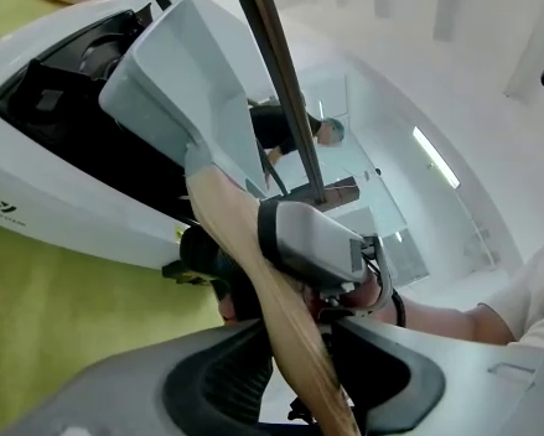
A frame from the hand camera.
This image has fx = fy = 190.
Depth reading at the spot at pixel <461, 237>? Answer: 7.2 feet
Report the depth value at the spot at pixel <416, 213>. Answer: 8.9 feet
If I'm looking through this camera, how far away is the spot at pixel <436, 181>? Answer: 8.0 feet
How far does the spot at pixel <335, 91> lie from the point of view of this shot? Answer: 10.3 feet
quick q: the spot at pixel <455, 209> farther from cam than the spot at pixel <399, 160>? (yes/no) Answer: no
Quick one: depth of the spot at pixel <356, 160>? Answer: 11.8 feet
Now find how far the spot at pixel <455, 209> is from the spot at pixel <335, 91>. Answer: 10.3 feet
